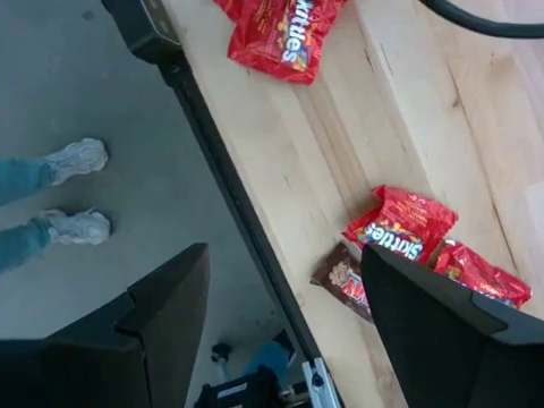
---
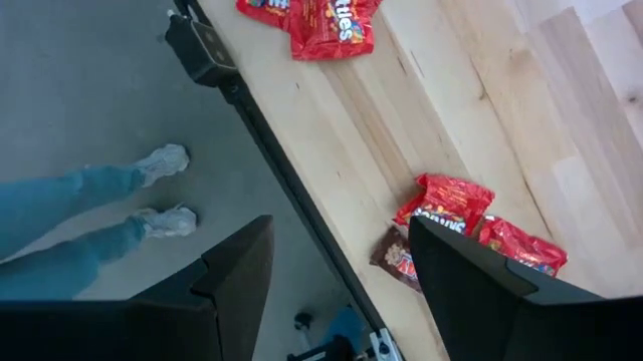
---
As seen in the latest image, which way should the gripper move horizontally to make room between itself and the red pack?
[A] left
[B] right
[A] left
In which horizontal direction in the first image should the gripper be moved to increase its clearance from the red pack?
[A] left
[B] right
[A] left
